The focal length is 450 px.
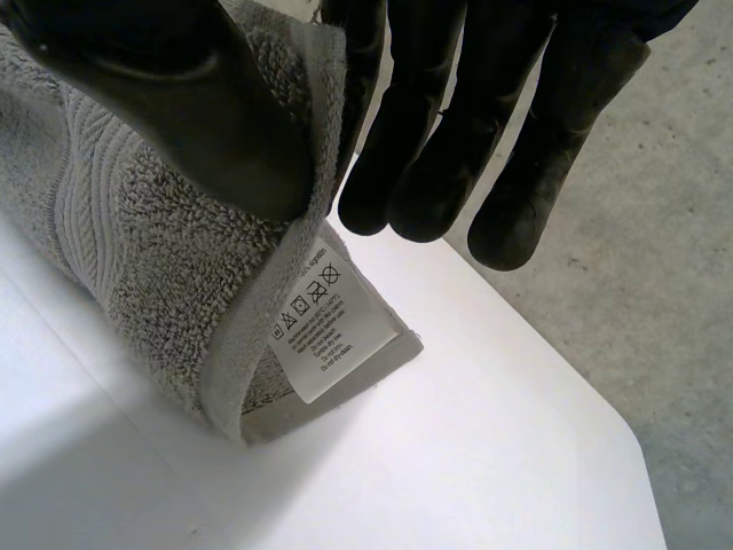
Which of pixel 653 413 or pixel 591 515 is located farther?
pixel 653 413

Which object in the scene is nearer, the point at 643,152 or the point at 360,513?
the point at 360,513

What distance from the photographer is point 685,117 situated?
530 millimetres

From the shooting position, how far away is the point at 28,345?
0.196 meters

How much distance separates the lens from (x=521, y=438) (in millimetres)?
406

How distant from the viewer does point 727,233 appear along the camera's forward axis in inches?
21.30

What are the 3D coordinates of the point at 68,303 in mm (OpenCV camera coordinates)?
(-145, 16, 220)

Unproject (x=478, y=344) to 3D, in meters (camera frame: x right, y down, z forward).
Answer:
(0.126, 0.080, 0.493)

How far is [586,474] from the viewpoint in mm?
439

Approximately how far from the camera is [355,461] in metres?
0.264

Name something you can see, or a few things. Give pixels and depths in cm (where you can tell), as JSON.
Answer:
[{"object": "white care label", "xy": [326, 327]}, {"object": "concrete floor", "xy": [641, 298], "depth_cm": 59.6}]

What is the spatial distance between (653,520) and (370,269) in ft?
1.313

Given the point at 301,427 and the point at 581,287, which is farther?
the point at 581,287

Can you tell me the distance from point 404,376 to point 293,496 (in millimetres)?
153

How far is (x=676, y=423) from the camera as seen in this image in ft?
2.020

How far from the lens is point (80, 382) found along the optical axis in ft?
0.650

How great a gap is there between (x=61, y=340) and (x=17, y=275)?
0.041m

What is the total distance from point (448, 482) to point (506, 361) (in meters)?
0.238
